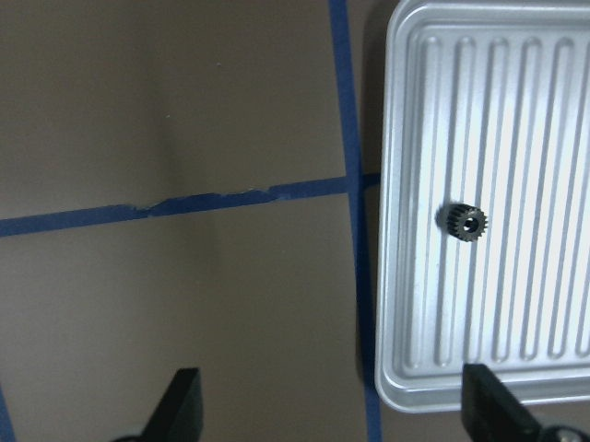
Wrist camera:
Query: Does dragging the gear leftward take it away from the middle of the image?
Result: no
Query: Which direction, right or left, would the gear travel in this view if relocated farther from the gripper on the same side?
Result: right
